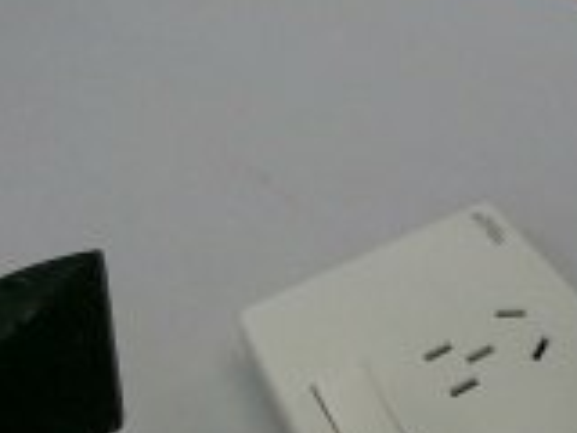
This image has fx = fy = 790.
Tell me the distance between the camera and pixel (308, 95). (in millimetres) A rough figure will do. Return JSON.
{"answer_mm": 332}
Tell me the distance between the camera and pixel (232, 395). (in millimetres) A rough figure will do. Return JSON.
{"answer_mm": 233}
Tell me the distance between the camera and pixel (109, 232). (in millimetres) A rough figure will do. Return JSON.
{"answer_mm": 292}
